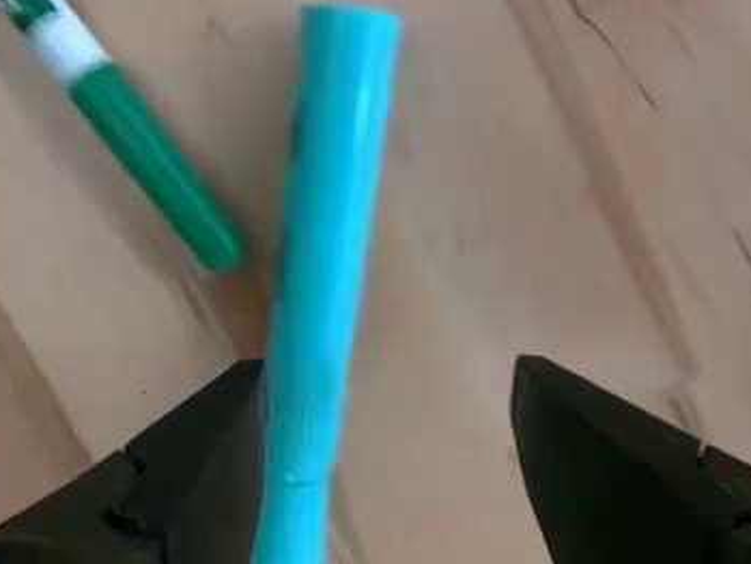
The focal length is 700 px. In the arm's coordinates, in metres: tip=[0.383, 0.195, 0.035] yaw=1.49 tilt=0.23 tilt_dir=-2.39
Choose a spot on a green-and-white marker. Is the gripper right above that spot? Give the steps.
Green-and-white marker: at (72, 52)
Spot straight below the gripper: (412, 311)
Offset right in the picture ≈ -0.067 m
Offset up in the picture ≈ 0.053 m
Picture right, in the arm's axes = (cos(yaw), sin(yaw)) = (cos(1.49), sin(1.49)) = (0.081, 0.997)
Picture up, in the arm's axes = (-sin(yaw), cos(yaw)) = (-0.997, 0.081)
Move = offset right × picture right + offset up × picture up = -0.067 × (0.081, 0.997) + 0.053 × (-0.997, 0.081) = (-0.058, -0.063) m
Goal = tip + move = (0.383, 0.195) + (-0.058, -0.063) = (0.325, 0.132) m
Length of the move = √((-0.058)² + (-0.063)²) = 0.086 m
Lined up (within 0.02 m)? 0.086 ≥ 0.02, so no
